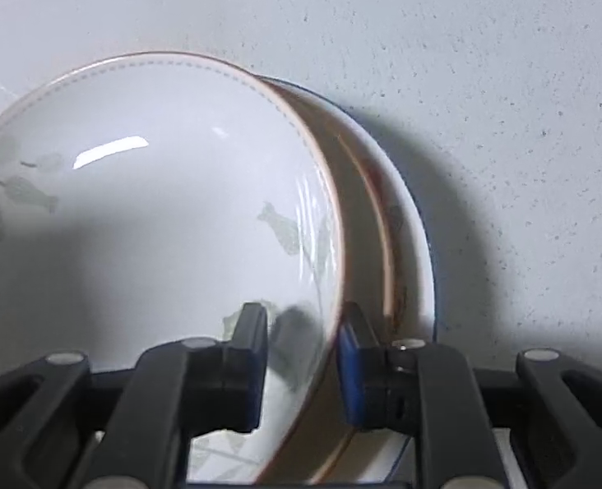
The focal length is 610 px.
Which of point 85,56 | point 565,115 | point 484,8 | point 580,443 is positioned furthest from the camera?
point 85,56

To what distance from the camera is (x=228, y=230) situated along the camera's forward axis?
7.61 inches

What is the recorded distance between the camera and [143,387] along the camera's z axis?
8.1 cm

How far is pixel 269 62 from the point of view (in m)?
0.275

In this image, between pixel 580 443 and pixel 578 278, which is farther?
pixel 578 278

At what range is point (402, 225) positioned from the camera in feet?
0.530

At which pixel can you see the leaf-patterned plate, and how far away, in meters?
(121, 223), 0.209 meters

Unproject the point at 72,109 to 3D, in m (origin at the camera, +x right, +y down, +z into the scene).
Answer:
(-0.082, -0.047, 0.203)

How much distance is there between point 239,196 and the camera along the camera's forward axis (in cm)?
19.1

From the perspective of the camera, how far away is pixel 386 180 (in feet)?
0.550

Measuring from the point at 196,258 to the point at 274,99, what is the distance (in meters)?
0.061

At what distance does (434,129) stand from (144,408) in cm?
18.8

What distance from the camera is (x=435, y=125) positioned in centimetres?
23.5

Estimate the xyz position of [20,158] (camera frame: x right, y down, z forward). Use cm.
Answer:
(-10.3, -2.9, 20.5)

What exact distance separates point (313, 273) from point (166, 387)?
0.085 m

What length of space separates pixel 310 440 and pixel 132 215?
0.373ft

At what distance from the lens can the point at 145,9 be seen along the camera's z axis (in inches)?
12.67

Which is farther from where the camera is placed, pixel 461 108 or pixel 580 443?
pixel 461 108
